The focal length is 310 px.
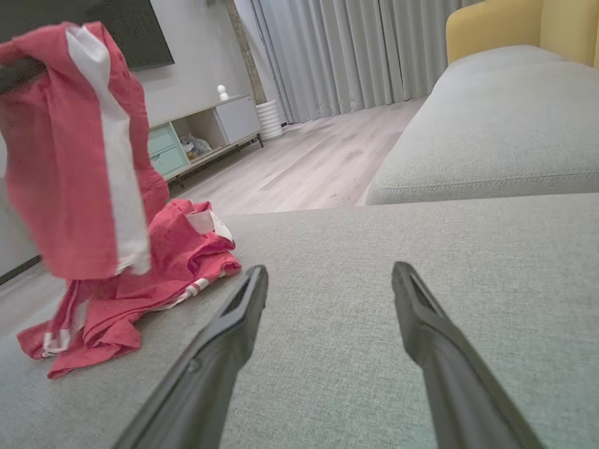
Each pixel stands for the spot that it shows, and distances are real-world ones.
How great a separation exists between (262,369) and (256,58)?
3897mm

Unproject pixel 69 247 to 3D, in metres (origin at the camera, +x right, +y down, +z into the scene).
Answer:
(-0.195, 0.020, 0.274)

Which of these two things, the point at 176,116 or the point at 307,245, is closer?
the point at 307,245

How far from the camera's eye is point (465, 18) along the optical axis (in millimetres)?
2189

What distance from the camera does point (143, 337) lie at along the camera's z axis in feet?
0.89

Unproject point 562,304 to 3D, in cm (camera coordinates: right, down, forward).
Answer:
(15.4, 4.6, 16.3)

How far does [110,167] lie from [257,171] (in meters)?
2.15

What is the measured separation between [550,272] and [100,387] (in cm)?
33.7

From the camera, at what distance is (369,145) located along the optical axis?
2.13m

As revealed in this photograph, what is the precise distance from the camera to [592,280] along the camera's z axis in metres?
0.17

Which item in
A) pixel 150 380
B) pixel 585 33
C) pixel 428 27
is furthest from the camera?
pixel 428 27

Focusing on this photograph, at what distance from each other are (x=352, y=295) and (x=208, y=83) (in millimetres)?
3255

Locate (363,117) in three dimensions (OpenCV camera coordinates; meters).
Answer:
(0.641, -1.062, 3.123)

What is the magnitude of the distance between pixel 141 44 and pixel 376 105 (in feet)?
7.57

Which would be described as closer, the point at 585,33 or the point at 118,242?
the point at 118,242

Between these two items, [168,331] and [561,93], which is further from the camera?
[561,93]

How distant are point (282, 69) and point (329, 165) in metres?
2.40

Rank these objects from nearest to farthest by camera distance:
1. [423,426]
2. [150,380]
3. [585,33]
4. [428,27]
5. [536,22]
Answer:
[423,426]
[150,380]
[585,33]
[536,22]
[428,27]

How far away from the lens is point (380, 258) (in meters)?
0.26

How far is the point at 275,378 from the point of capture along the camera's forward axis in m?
0.18

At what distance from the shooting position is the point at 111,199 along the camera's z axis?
275 mm

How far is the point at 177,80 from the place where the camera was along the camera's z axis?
2759 mm

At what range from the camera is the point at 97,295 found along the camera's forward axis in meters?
0.29
